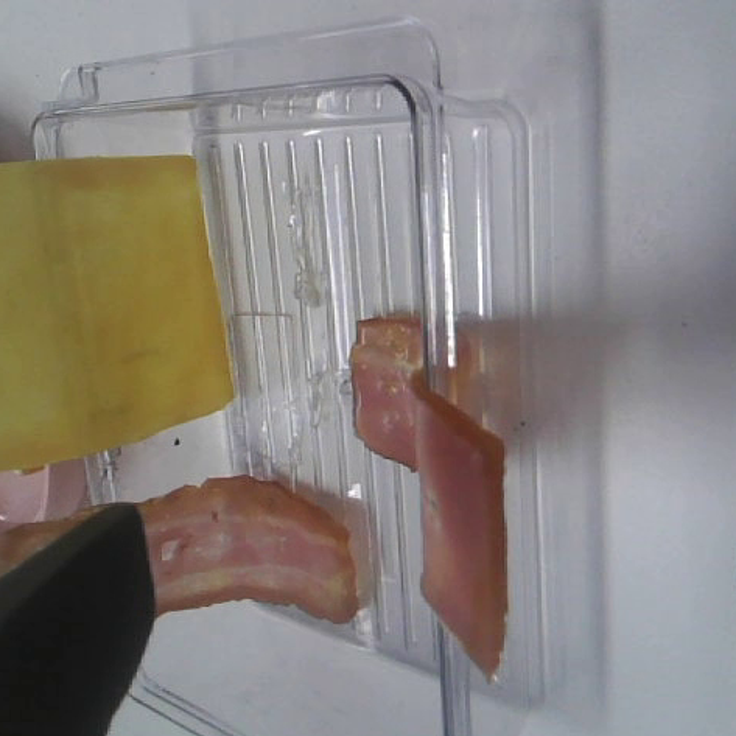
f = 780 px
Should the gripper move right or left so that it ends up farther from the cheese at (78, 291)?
right

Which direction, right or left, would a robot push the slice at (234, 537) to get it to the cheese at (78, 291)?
left

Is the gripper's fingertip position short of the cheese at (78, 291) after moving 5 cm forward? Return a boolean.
true

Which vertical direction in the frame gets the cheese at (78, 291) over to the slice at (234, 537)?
down

